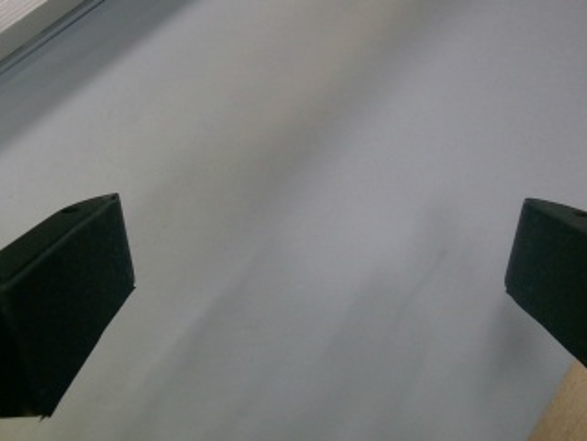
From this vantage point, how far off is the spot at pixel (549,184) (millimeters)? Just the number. 135
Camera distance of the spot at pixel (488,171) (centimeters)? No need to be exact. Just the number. 14
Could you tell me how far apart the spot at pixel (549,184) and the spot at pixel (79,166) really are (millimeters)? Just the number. 175
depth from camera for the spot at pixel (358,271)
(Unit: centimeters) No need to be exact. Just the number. 13
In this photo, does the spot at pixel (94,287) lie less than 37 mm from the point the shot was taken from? No.
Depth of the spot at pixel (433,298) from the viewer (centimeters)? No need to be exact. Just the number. 12
